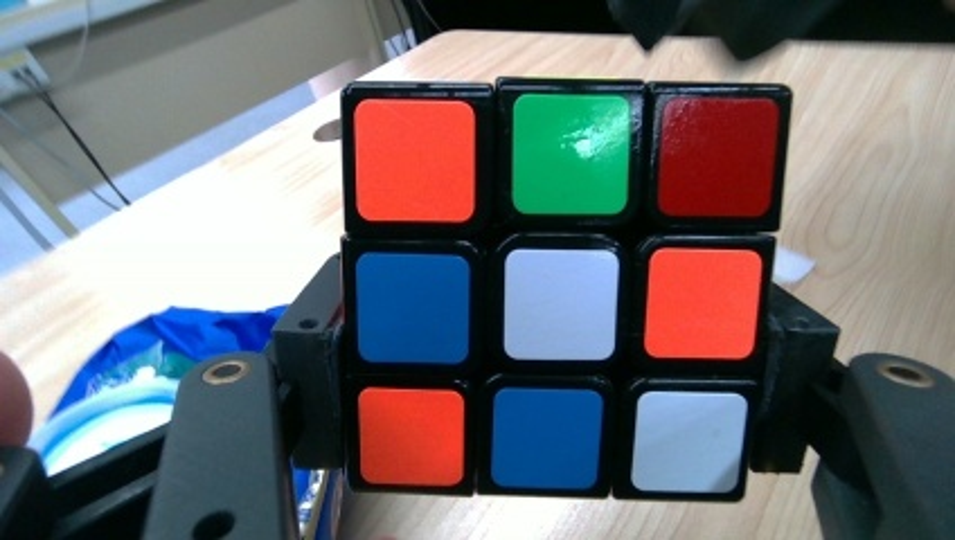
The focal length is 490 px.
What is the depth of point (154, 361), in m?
0.203
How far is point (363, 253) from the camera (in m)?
0.072
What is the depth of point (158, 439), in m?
0.067
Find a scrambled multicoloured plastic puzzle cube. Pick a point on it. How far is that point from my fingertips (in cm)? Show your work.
Where the fingertips would meet: at (521, 297), depth ≈ 11.2 cm
Scrambled multicoloured plastic puzzle cube: at (561, 203), depth ≈ 6.9 cm
Forward = object depth − fingertip depth = 6.9 − 11.2 = -4.3 cm
Right of the fingertips ≈ 0.2 cm
Down from the fingertips ≈ -1.6 cm
Straight-line distance = √(forward² + right² + down²) = √((-4.3)² + 0.2² + (-1.6)²) = 4.6 cm
